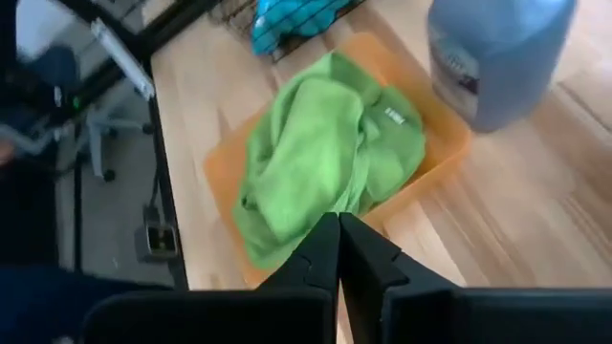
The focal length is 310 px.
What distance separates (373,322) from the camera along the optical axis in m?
0.067

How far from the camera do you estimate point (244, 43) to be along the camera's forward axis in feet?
1.774

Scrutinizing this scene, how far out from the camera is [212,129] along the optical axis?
1.643ft

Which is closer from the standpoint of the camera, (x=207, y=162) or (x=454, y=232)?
(x=454, y=232)

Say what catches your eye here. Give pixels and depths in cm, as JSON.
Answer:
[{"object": "green towel", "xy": [325, 163], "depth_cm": 27.4}]

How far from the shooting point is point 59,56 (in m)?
1.804

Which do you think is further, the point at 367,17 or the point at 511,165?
the point at 367,17

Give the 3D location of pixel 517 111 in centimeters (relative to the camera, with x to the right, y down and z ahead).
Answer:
(19.8, -6.0, 29.7)

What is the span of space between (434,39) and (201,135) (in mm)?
379

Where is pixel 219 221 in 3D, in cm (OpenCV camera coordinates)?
(-12.9, 6.6, 43.2)

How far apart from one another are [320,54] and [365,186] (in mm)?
250

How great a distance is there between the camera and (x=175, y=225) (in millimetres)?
462

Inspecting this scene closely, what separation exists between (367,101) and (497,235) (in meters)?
0.177

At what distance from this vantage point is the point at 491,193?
304 mm

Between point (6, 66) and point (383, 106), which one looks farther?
point (6, 66)

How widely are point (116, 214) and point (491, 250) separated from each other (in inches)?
85.43

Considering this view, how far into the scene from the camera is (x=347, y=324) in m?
0.320

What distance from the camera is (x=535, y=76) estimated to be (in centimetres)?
25.6
